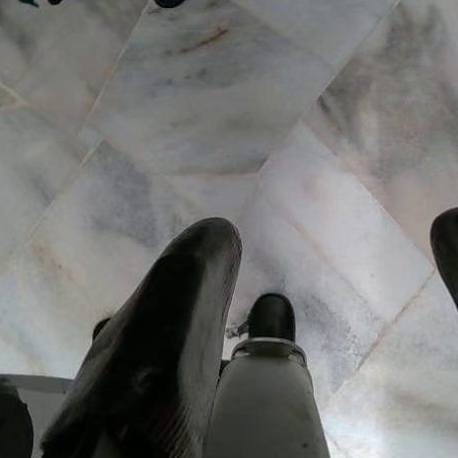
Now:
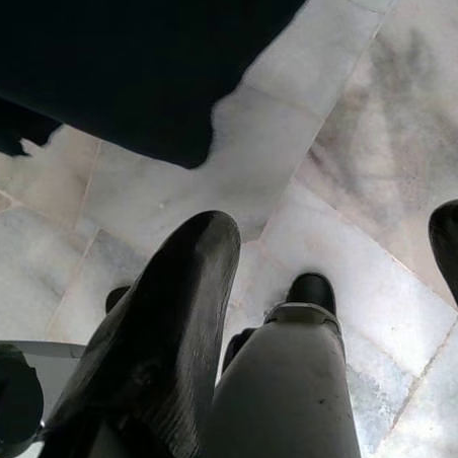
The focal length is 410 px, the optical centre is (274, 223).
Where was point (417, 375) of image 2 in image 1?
[388, 322]
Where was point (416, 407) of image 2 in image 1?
[383, 353]
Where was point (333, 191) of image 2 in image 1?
[336, 138]
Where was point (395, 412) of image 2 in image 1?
[362, 355]
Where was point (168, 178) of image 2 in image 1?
[180, 102]
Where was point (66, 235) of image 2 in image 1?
[67, 141]
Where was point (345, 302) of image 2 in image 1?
[331, 244]
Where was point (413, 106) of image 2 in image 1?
[421, 73]
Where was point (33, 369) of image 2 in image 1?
moved
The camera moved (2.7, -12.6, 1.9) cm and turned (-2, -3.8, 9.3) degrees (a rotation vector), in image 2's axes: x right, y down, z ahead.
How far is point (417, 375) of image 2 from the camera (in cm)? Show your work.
Match in image 1: (388, 322)
Lens distortion: small
With the camera's turn undone = (388, 322) rotated by (2, 3.8, -9.3) degrees = (431, 287)
Disparity in y = 287 - 375 = -88 px
Pixels from centre = 287 - 223 = 64 px
Depth = (focal length * move down - pixels from centre * move ahead) / disparity = (410 * (-12.6) - 64 * 1.9) / (-88) = (-5166 - 121.6) / (-88) = -5287.6 / (-88) = 60.1 cm
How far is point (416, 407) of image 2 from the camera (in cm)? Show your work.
Match in image 1: (383, 353)
Lens distortion: small
With the camera's turn undone = (383, 353) rotated by (2, 3.8, -9.3) degrees = (430, 318)
Disparity in y = 318 - 407 = -89 px
Pixels from centre = 318 - 223 = 95 px
Depth = (focal length * move down - pixels from centre * move ahead) / disparity = (410 * (-12.6) - 95 * 1.9) / (-89) = (-5166 - 180.5) / (-89) = -5346.5 / (-89) = 60.1 cm
